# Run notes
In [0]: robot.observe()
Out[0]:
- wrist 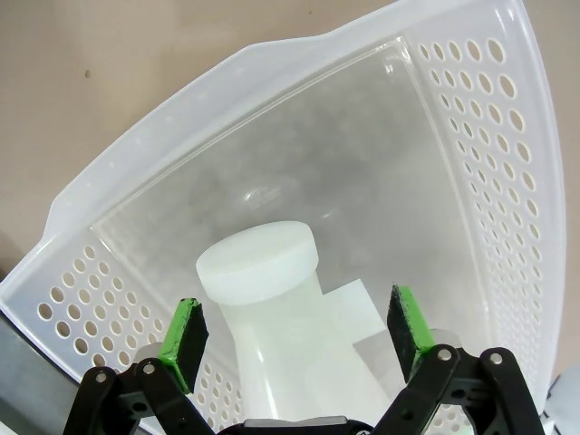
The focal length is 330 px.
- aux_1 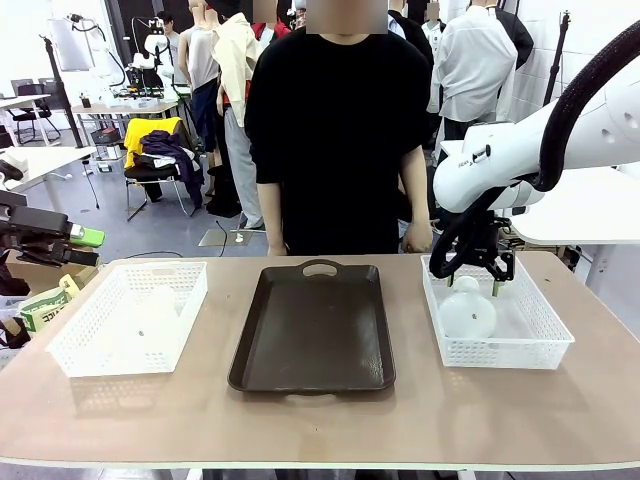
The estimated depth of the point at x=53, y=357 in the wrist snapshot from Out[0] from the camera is 4.4 inches.
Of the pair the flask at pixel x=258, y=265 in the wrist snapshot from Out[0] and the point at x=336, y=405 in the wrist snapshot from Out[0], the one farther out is the point at x=336, y=405 in the wrist snapshot from Out[0].
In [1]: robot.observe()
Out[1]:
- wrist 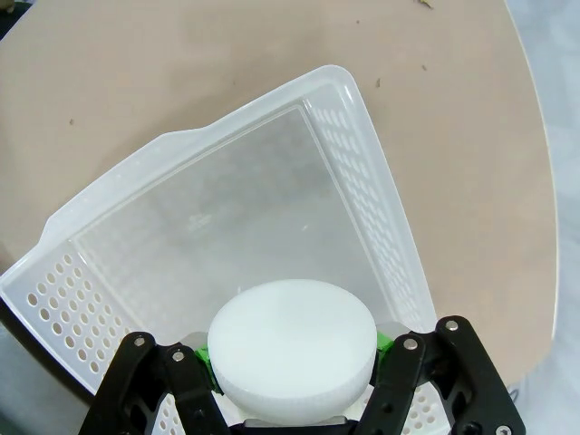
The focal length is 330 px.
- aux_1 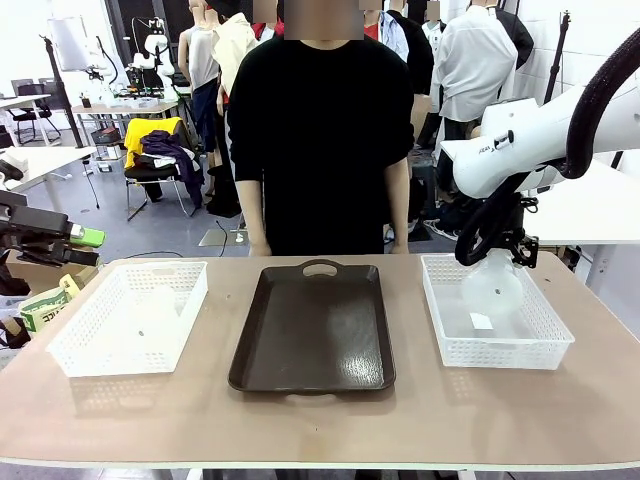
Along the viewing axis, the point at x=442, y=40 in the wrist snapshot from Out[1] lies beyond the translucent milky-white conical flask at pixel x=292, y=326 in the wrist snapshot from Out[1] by 2.7 inches.
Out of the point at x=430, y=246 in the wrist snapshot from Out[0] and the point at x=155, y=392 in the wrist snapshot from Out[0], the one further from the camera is the point at x=430, y=246 in the wrist snapshot from Out[0].
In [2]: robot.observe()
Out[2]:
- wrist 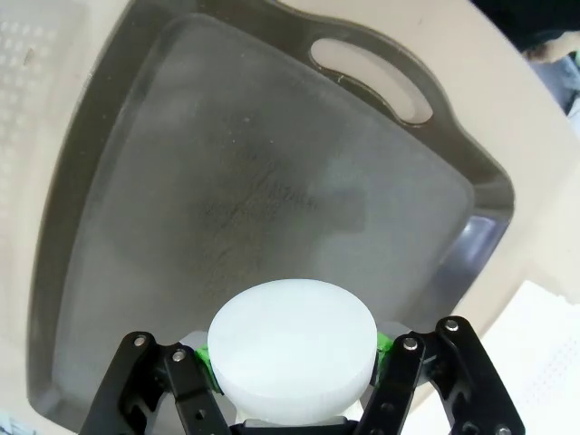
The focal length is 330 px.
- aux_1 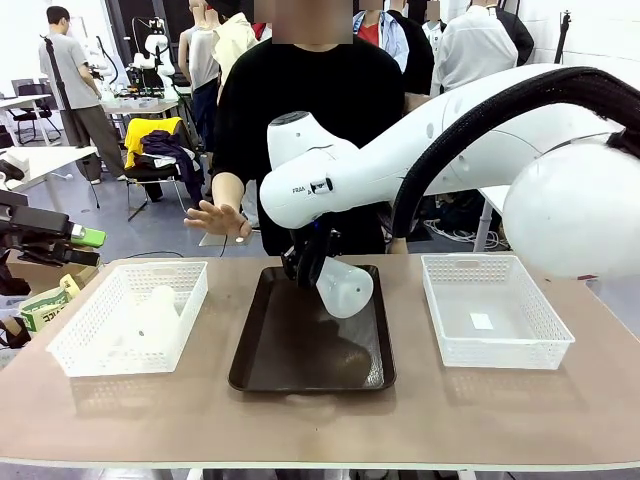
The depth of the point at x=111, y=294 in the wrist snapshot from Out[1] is 8.6 inches.
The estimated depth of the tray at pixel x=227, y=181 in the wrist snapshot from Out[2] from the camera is 7.7 inches.
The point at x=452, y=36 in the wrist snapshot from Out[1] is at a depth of 6.9 inches.
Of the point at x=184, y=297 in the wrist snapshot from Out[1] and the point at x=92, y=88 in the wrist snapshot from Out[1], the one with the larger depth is the point at x=184, y=297 in the wrist snapshot from Out[1].
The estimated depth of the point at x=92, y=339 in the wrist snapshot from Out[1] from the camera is 7.2 inches.
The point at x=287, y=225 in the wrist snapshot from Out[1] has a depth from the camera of 8.5 inches.
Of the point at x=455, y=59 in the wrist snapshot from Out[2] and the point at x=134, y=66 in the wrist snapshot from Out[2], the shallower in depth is the point at x=134, y=66 in the wrist snapshot from Out[2].
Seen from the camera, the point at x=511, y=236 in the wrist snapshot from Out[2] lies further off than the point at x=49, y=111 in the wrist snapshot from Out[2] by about 3.4 inches.
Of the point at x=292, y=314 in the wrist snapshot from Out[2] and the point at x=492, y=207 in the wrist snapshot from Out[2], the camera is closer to the point at x=292, y=314 in the wrist snapshot from Out[2].
